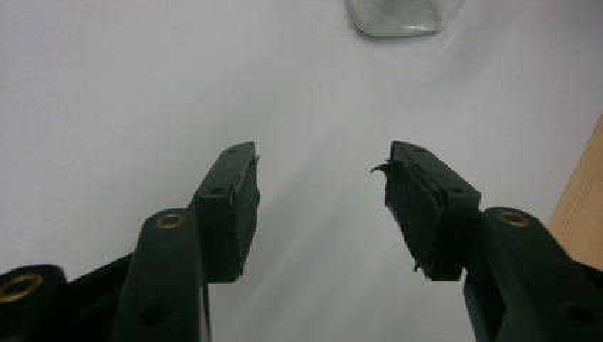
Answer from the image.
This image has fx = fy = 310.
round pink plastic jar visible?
No.
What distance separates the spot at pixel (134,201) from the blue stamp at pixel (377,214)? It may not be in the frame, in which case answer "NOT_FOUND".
NOT_FOUND
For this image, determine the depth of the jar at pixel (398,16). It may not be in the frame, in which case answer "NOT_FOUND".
Depth: 22.5 cm.
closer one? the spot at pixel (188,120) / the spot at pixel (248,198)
The spot at pixel (248,198).
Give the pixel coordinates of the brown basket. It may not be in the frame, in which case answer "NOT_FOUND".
NOT_FOUND
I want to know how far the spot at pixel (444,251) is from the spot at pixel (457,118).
15.3 cm
